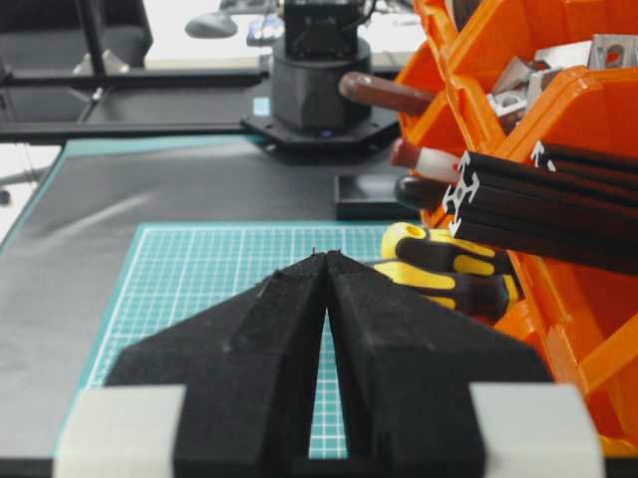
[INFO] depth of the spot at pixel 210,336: 9 cm.
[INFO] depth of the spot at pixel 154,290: 52 cm.
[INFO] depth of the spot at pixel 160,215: 60 cm.
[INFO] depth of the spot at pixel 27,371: 46 cm.
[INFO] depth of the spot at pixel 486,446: 7 cm.
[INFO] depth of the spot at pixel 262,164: 67 cm.
